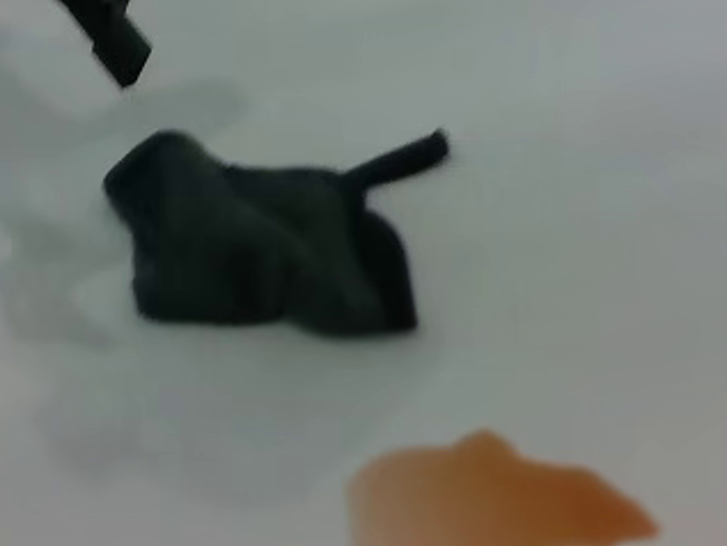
the depth at the spot at pixel (333, 526) (m)? Just the number.
Answer: 0.388
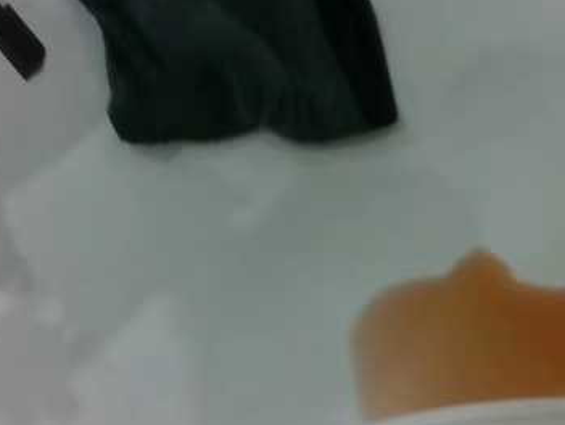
the depth at the spot at pixel (227, 356) (m)? Just the number.
Answer: 0.294
